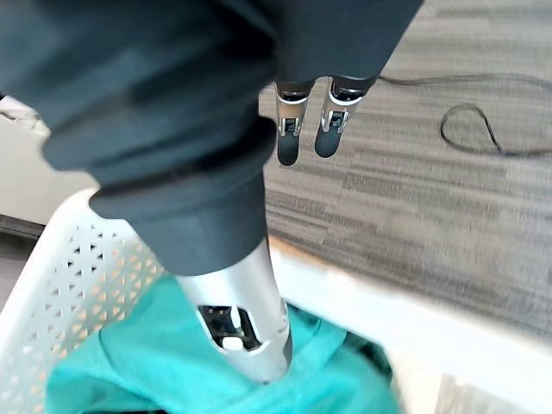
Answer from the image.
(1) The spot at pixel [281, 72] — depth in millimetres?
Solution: Approx. 80 mm
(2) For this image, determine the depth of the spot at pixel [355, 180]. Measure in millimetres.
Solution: Approx. 675 mm
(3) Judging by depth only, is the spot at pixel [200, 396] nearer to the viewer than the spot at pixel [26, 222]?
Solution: Yes
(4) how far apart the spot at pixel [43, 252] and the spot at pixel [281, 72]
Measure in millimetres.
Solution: Approx. 158 mm
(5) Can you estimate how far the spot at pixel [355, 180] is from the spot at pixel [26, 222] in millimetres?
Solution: Approx. 677 mm
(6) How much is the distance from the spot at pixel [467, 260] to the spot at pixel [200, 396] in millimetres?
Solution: Approx. 594 mm
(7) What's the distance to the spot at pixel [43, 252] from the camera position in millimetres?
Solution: Approx. 152 mm
